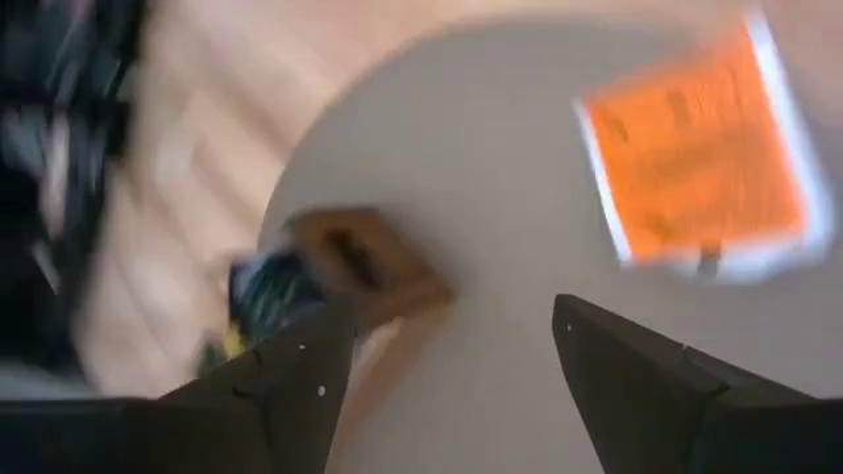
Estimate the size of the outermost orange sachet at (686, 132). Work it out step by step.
True size ≈ 6.5 cm
Edge pixels: (667, 68), (720, 244)
Apparent size = √((720 − 667)² + (244 − 68)²) = 184 px
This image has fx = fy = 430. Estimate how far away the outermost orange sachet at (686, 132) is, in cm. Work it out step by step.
Distance = focal length × true size / apparent size = 430 × 6.5 / 184 = 15.2 cm
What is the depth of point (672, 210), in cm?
15.1
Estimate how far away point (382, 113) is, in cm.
23.4
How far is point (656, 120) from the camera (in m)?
0.15
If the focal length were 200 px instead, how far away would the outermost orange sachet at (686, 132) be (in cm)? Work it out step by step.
Distance = focal length × true size / apparent size = 200 × 6.5 / 184 = 7.1 cm
